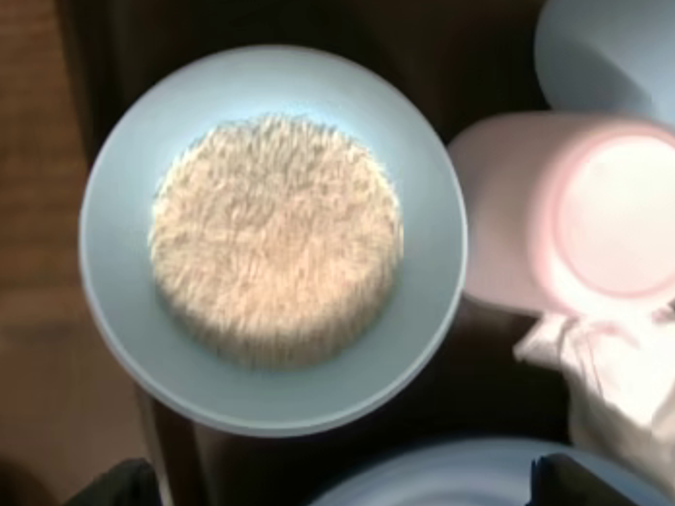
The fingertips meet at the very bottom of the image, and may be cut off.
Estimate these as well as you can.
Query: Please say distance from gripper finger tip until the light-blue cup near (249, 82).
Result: 15.3 centimetres
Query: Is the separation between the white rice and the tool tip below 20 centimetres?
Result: Yes
